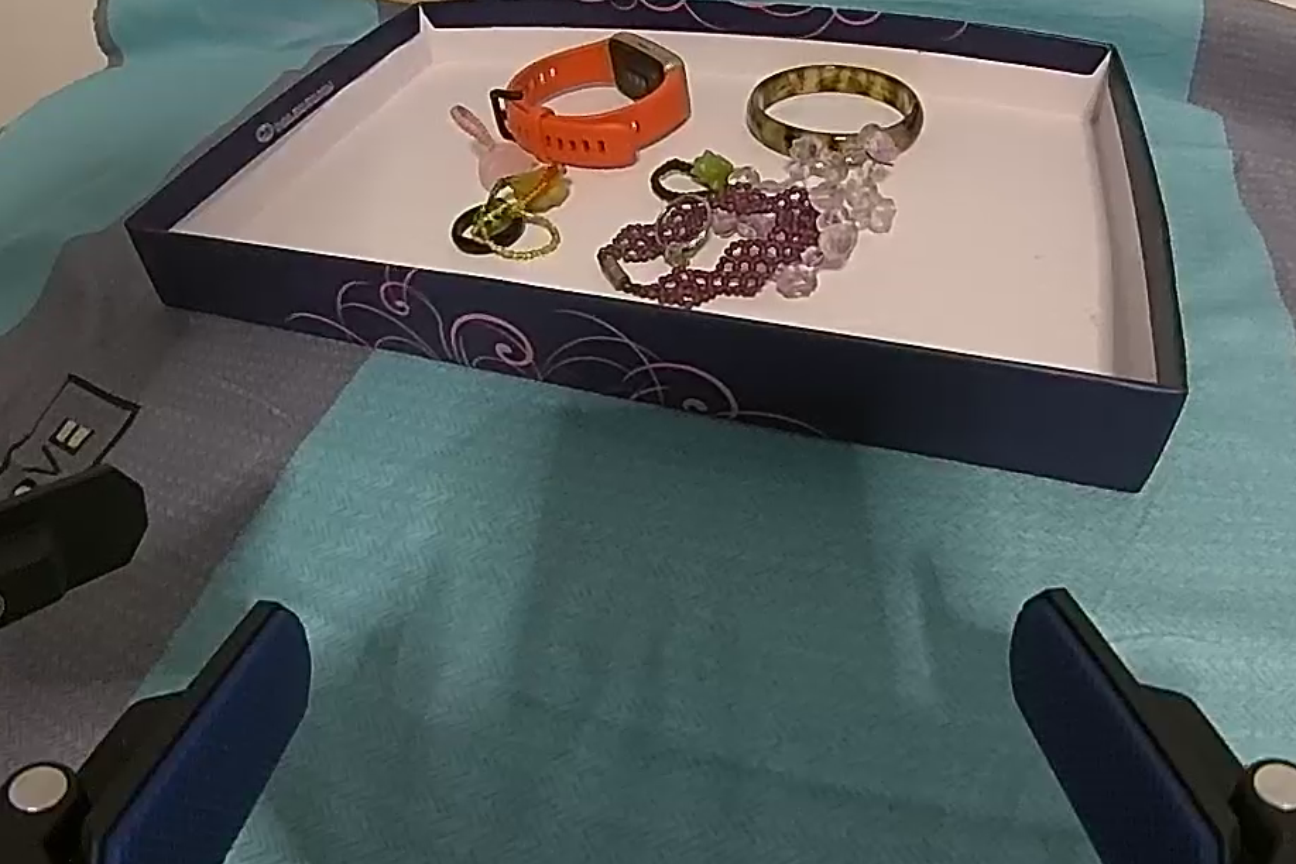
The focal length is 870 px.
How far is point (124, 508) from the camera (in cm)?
12.7
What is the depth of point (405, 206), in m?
0.28
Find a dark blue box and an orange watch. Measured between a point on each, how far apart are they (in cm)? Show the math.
Dark blue box: pixel (1084, 425), depth: about 16.1 cm
Orange watch: pixel (630, 62), depth: about 30.8 cm
Difference in the image plane: about 15.8 cm
Depth difference = 30.8 - 16.1 = 14.7 cm
Total distance = sqrt(difference in the image plane^2 + depth difference^2) = sqrt(15.8^2 + 14.7^2) = 21.6 cm
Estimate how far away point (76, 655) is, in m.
0.16
